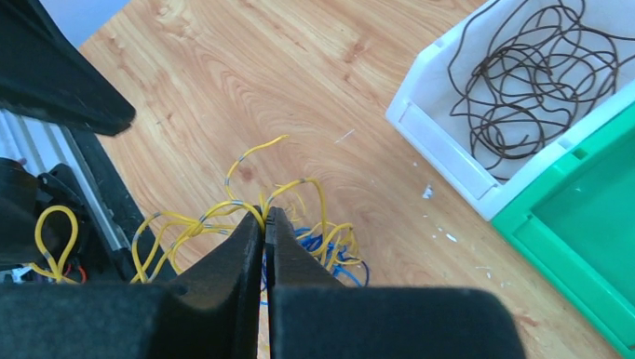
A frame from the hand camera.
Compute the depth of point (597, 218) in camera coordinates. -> 31.5 centimeters
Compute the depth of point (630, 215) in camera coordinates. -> 31.1 centimeters
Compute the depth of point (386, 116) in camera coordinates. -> 35.4 centimeters
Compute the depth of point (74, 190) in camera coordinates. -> 44.2 centimeters
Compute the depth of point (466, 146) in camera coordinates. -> 35.3 centimeters
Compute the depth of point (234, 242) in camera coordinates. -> 10.5 centimeters
